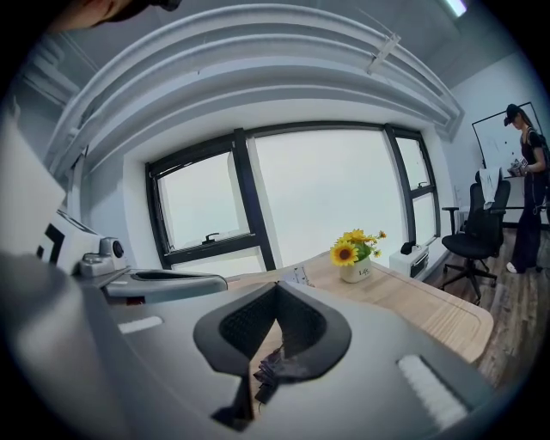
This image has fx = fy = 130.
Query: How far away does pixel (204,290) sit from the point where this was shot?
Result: Seen from the camera, pixel (204,290) lies at a depth of 9.8 centimeters.
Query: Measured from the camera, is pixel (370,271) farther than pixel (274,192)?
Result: Nope
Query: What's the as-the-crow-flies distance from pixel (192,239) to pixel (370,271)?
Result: The direct distance between pixel (192,239) and pixel (370,271) works out to 125.0 centimeters.
